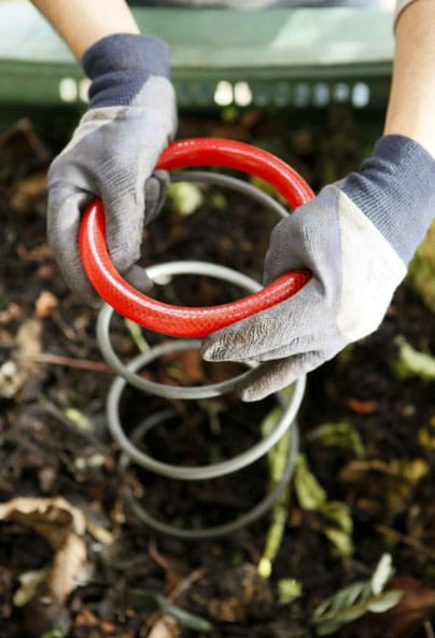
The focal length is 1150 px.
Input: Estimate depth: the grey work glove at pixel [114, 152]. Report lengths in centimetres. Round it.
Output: Around 100 centimetres
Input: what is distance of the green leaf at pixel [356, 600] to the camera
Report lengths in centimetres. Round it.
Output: Around 117 centimetres
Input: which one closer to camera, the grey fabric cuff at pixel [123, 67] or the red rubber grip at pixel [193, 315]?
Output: The red rubber grip
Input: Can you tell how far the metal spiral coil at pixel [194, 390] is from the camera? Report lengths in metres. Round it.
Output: Around 1.00 metres
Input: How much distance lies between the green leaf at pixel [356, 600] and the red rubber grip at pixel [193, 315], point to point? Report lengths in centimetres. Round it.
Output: Around 42 centimetres
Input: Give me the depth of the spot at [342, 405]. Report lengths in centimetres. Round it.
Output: Around 132 centimetres
